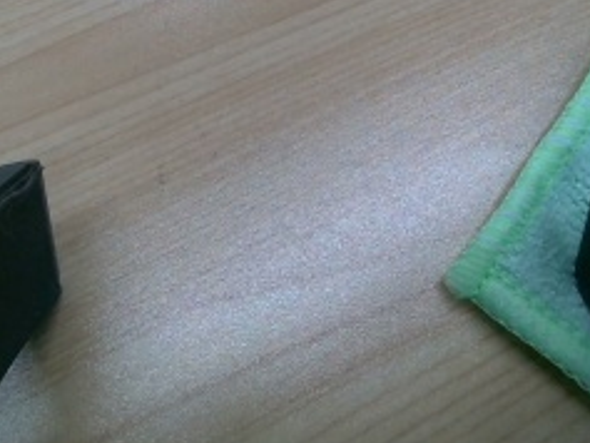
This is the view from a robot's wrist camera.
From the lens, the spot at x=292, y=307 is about 9.6 centimeters away.
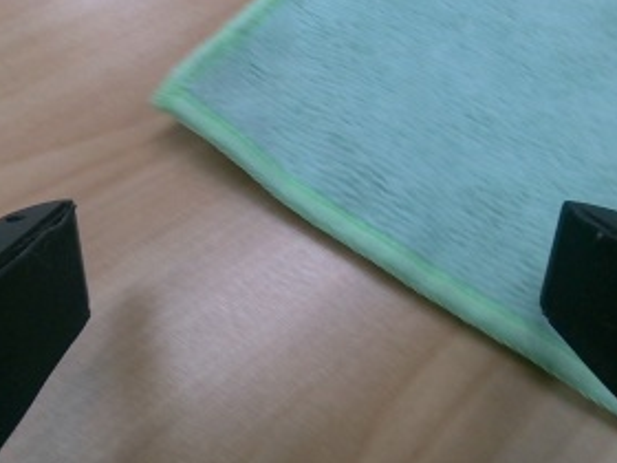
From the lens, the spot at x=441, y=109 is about 13.8 centimeters away.
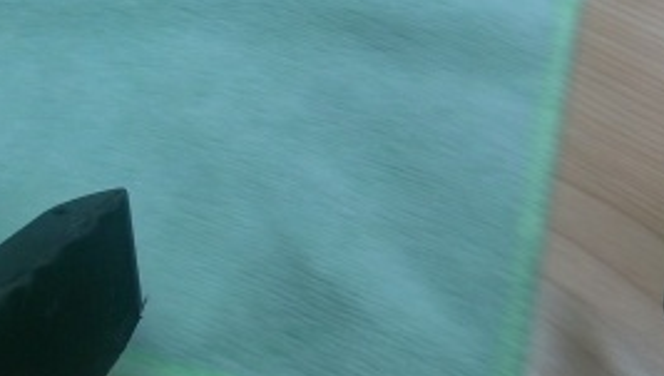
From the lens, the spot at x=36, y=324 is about 6.3 centimeters away.
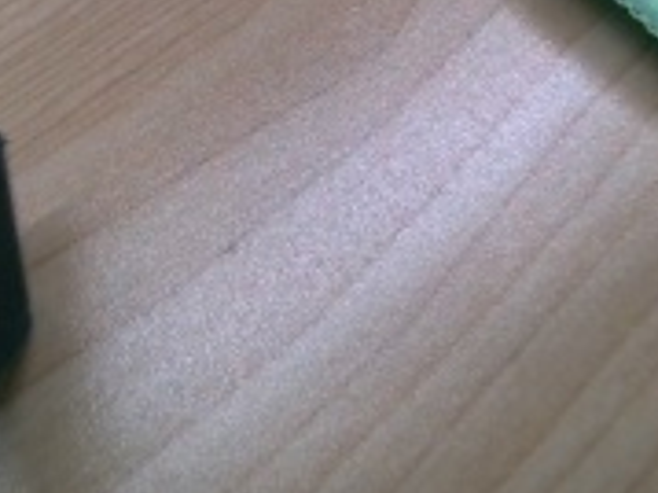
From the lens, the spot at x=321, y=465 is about 9.4 centimeters away.
